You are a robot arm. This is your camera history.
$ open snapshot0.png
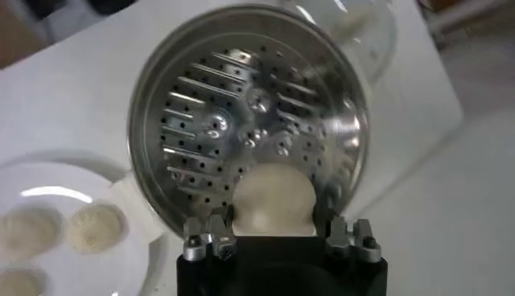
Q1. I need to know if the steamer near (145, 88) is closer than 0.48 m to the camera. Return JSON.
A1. {"value": true}

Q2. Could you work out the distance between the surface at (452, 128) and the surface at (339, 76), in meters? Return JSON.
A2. {"value_m": 0.453}

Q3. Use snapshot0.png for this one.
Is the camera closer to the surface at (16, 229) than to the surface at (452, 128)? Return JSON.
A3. {"value": true}

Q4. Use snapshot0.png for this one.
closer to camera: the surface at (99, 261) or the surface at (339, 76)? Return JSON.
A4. {"value": "surface at (339, 76)"}

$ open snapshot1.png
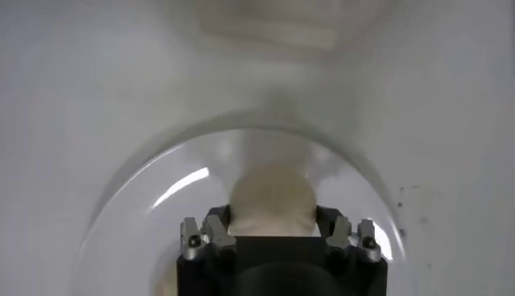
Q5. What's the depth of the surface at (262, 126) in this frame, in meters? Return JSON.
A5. {"value_m": 0.288}

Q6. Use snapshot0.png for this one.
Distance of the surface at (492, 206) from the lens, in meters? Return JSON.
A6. {"value_m": 0.488}

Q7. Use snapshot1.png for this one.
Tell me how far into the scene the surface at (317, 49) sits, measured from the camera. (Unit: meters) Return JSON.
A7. {"value_m": 0.302}

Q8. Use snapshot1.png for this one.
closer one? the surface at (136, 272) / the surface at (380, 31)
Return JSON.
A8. {"value": "surface at (136, 272)"}

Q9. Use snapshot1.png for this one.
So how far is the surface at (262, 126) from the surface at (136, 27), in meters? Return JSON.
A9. {"value_m": 0.174}

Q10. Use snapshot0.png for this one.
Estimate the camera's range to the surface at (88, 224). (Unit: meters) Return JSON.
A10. {"value_m": 0.443}

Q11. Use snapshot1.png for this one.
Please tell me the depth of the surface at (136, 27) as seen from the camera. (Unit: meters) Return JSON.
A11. {"value_m": 0.283}

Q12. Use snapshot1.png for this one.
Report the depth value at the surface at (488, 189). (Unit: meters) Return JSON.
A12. {"value_m": 0.315}

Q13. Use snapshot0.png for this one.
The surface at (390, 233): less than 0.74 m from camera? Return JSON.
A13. {"value": true}

